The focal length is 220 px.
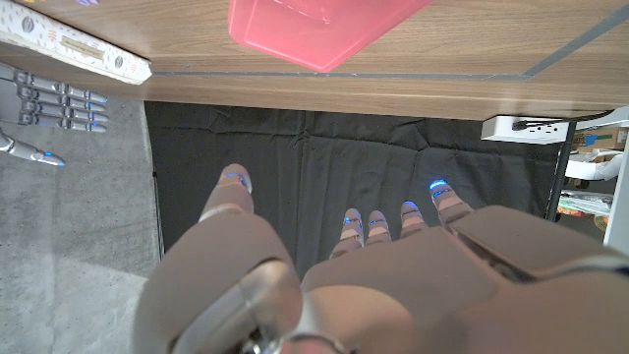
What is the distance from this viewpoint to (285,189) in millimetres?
863

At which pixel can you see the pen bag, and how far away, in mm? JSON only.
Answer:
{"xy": [74, 44], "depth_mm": 359}

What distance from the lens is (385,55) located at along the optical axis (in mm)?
323

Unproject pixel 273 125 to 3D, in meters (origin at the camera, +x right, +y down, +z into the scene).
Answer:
(-0.158, -0.217, 0.822)

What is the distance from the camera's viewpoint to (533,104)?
433 millimetres

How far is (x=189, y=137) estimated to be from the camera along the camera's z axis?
95.7cm

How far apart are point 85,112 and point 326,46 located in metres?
0.534

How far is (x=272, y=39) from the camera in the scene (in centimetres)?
21.5

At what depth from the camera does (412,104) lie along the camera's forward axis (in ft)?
1.718

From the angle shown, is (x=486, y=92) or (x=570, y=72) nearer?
(x=570, y=72)

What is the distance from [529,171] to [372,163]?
44.1 centimetres

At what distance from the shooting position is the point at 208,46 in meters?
0.363

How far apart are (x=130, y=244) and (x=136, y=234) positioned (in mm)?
46

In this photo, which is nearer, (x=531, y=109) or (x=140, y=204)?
(x=531, y=109)

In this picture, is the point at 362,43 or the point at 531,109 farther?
the point at 531,109

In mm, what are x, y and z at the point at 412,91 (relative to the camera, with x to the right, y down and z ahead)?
(197, -180, 445)

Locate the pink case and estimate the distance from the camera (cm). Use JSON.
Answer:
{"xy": [314, 30], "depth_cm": 20.8}

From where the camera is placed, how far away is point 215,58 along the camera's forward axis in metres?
0.405

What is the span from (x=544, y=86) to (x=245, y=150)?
842 millimetres
